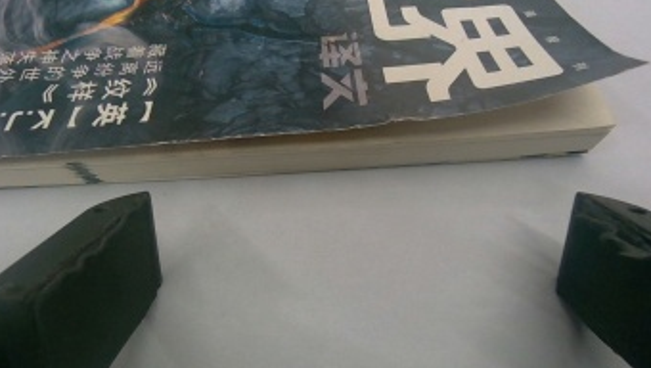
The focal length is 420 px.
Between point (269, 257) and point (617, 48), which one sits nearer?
point (269, 257)

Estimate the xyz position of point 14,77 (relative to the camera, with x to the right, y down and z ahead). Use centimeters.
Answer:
(-8.2, -2.8, 10.7)

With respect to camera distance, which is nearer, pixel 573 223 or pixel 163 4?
pixel 573 223

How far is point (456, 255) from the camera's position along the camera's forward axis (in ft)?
0.331

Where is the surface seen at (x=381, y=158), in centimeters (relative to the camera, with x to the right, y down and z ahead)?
(1.4, -0.7, 10.7)

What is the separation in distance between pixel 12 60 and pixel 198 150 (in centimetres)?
6.0

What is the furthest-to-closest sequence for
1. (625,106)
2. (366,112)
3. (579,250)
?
(625,106) → (366,112) → (579,250)

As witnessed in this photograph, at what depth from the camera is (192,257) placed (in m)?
0.100

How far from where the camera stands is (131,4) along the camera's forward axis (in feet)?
0.396

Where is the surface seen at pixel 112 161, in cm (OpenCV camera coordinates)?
(-5.2, -0.5, 10.1)

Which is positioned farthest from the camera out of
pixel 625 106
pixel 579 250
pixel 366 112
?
pixel 625 106

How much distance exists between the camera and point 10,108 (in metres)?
0.103

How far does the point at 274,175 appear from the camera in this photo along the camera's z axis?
110mm

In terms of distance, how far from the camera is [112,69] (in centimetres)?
10.9

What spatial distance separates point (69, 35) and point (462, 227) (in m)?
0.118

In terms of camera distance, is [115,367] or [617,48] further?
[617,48]

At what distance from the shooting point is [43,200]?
0.350ft

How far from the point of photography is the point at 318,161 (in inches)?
4.23

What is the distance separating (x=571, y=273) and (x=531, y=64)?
0.052 metres

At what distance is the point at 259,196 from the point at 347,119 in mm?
30

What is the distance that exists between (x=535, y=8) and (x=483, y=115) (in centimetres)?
3.9

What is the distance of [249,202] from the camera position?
10.7 cm

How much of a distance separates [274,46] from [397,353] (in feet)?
0.269
